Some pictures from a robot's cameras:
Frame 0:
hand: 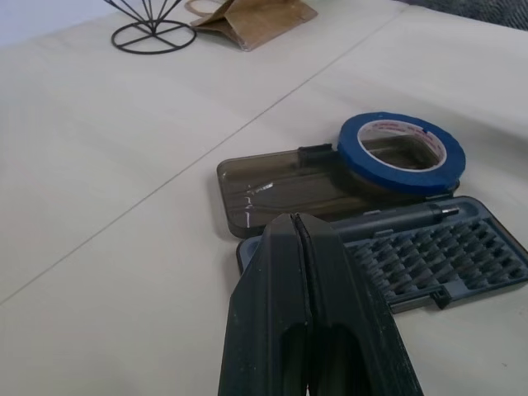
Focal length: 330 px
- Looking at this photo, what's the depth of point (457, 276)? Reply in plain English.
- Approximately 22.0 cm.
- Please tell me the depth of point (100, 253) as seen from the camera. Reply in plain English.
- That's 23.9 cm.
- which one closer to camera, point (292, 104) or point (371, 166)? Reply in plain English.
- Point (371, 166) is closest.
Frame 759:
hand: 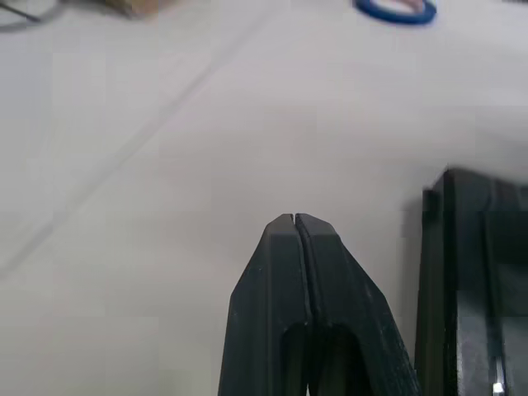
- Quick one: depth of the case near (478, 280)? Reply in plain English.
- About 16.3 cm.
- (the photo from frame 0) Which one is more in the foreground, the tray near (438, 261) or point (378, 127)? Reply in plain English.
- The tray near (438, 261) is the nearer one.
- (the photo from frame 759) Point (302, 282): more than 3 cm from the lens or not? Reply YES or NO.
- YES.
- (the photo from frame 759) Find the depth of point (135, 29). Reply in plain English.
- Point (135, 29) sits about 36.2 cm away.
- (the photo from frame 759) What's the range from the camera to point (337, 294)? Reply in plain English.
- Somewhere near 6.1 cm.
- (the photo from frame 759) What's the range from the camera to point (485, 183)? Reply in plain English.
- 21.0 cm from the camera.
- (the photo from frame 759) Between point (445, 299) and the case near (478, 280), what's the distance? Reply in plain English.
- Close to 2.2 cm.
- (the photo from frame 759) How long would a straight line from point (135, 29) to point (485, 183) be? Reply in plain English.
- approx 37.5 cm
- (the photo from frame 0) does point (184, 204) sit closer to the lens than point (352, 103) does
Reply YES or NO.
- YES.
